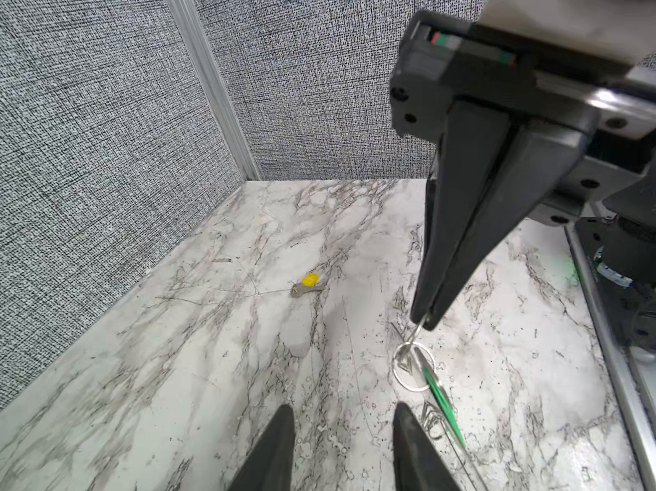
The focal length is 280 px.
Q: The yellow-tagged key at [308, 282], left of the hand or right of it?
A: Confirmed: left.
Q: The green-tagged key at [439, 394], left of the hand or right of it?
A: Confirmed: right.
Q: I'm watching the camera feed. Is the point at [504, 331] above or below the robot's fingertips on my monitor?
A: In the frame, the point at [504, 331] is above the robot's fingertips.
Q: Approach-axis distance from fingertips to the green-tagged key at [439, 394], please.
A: Approximately 5 inches.
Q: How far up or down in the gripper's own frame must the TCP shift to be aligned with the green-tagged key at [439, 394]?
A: In the gripper's own frame, the vertical correction needed to align with the green-tagged key at [439, 394] is 6 inches down.
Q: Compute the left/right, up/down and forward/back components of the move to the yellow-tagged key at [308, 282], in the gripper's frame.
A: It's 2 inches left, 6 inches down and 13 inches forward.
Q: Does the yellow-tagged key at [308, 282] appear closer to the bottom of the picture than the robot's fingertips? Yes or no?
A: No.
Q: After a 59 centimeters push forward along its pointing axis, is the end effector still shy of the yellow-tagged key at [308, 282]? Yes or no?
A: No.
